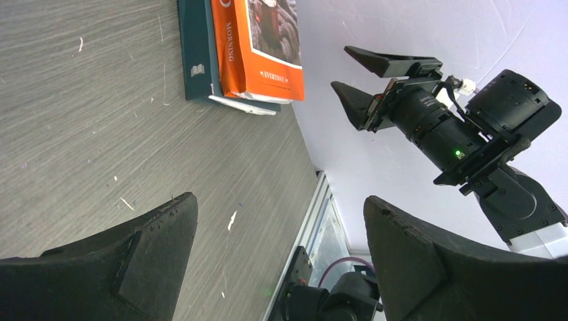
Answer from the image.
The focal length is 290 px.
> What's the depth of the surface at (112,120) in this frame?
The surface at (112,120) sits about 249 millimetres away.
> Measure the surface at (394,45) to the surface at (211,143), straight line.
Best guess: 348 millimetres.
> What is the distance between the camera and the surface at (394,45)?
The camera is 483 millimetres from the surface at (394,45).
> From this vantage point, how far off is the surface at (343,277)?
The camera is 447 millimetres from the surface at (343,277).
> For this image, determine the depth of the surface at (187,287).
Somewhere near 305 millimetres.
> the camera and the surface at (211,143) more than 200 millimetres apart? (Y/N)
Y
